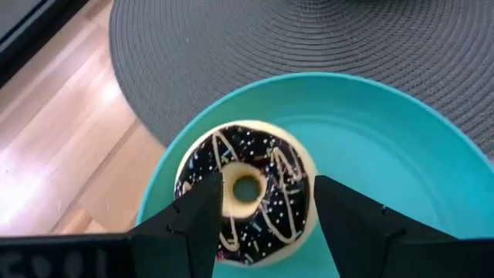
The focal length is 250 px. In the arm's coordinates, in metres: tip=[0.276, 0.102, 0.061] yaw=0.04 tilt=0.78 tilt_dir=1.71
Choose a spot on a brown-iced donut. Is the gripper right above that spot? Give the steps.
Brown-iced donut: at (246, 192)
Spot straight below the gripper: (273, 196)
Error right in the picture ~ -0.015 m
Error up in the picture ~ 0.006 m
Picture right, in the arm's axes = (cos(yaw), sin(yaw)) = (cos(0.04), sin(0.04)) = (0.999, 0.040)
Picture up, in the arm's axes = (-sin(yaw), cos(yaw)) = (-0.040, 0.999)
Move = error right * picture right + error up * picture up = -0.015 * (0.999, 0.040) + 0.006 * (-0.040, 0.999) = (-0.015, 0.005) m
New position = tip + move = (0.276, 0.102) + (-0.015, 0.005) = (0.261, 0.107) m
Distance to move = sqrt((-0.015)**2 + 0.005**2) = 0.016 m
Lined up (within 0.02 m)? 0.016 < 0.02, so yes
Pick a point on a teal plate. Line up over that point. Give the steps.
Teal plate: at (401, 154)
Spot straight below the gripper: (273, 196)
Error right in the picture ~ 0.081 m
Error up in the picture ~ 0.030 m
Picture right, in the arm's axes = (cos(yaw), sin(yaw)) = (cos(0.04), sin(0.04)) = (0.999, 0.040)
Picture up, in the arm's axes = (-sin(yaw), cos(yaw)) = (-0.040, 0.999)
Move = error right * picture right + error up * picture up = 0.081 * (0.999, 0.040) + 0.030 * (-0.040, 0.999) = (0.080, 0.033) m
New position = tip + move = (0.276, 0.102) + (0.080, 0.033) = (0.356, 0.135) m
Distance to move = sqrt(0.080**2 + 0.033**2) = 0.087 m
Lined up before moving (within 0.02 m)? 0.087 >= 0.02, so no
